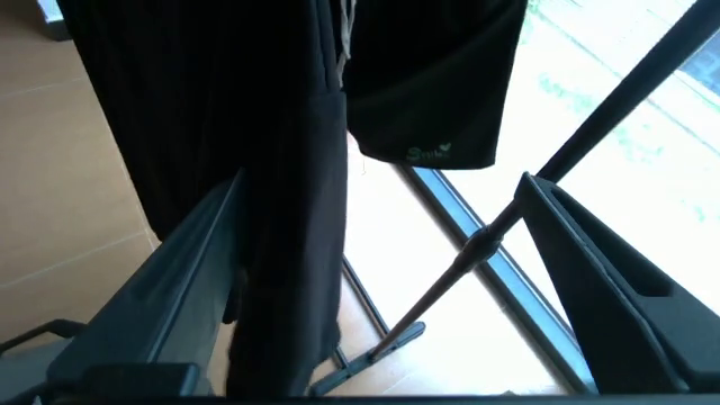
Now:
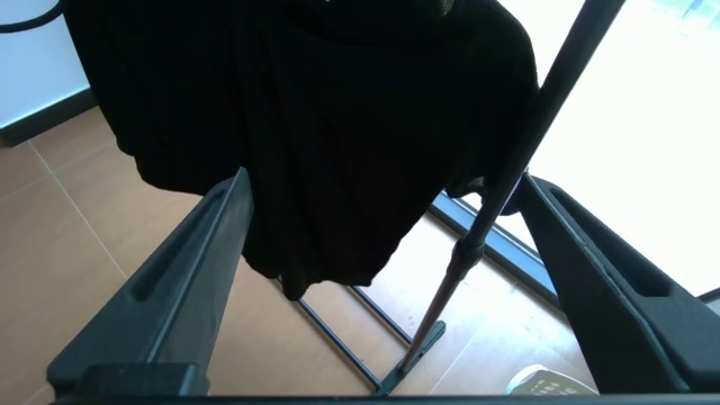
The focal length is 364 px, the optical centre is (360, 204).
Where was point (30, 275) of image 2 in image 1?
[43, 167]
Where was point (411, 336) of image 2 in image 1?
[388, 327]
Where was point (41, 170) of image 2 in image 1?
[77, 72]
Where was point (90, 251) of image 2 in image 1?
[104, 161]
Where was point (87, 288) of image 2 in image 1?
[92, 195]
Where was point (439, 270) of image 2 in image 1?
[433, 272]
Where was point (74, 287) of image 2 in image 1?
[81, 191]
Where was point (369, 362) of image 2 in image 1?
[342, 340]
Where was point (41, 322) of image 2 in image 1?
[41, 214]
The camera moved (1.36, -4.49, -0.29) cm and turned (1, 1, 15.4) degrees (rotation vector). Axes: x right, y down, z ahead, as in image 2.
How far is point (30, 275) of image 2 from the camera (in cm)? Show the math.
Same point in image 1: (43, 167)
Lens distortion: too large to triangulate
Depth by eye ≈ 116.5 cm
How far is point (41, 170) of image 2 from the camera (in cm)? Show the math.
Same point in image 1: (77, 72)
Lens distortion: too large to triangulate
Depth by eye ≈ 137.5 cm
